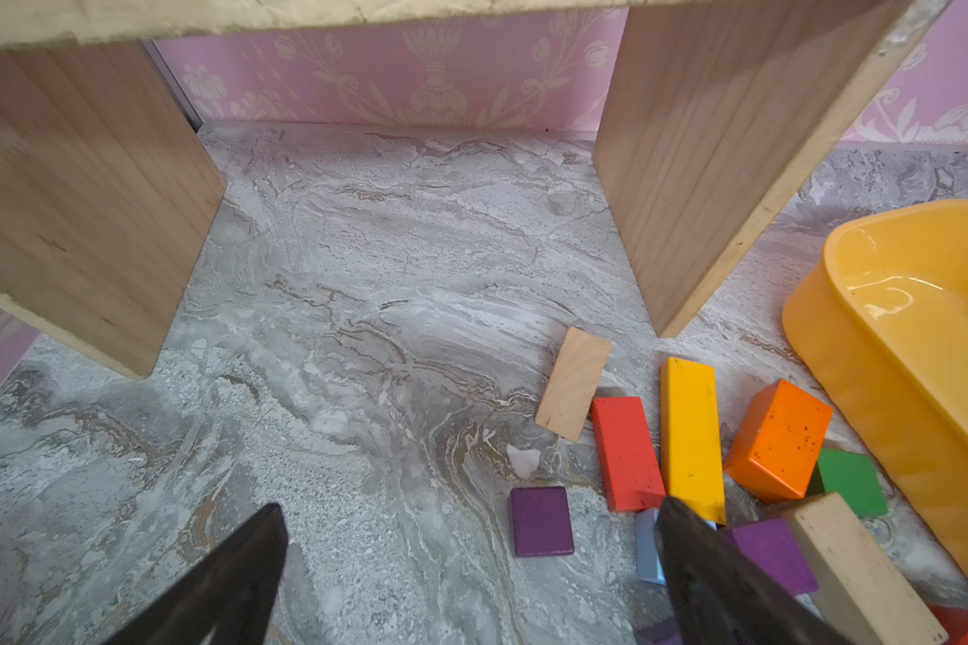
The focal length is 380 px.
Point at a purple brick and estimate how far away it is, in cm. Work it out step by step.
Position in the image: (541, 525)
Opposite edges: (512, 524), (570, 518)
Size in pixels = sqrt((570 - 512)**2 + (524 - 518)**2) = 58 px
True size ~ 2.9 cm
Depth = focal length * true size / size in pixels = 380 * 2.9 / 58 = 19.0 cm
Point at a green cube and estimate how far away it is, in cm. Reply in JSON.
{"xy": [843, 473], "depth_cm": 21.3}
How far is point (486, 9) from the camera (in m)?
0.108
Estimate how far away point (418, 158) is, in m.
0.395
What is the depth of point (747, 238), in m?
0.194
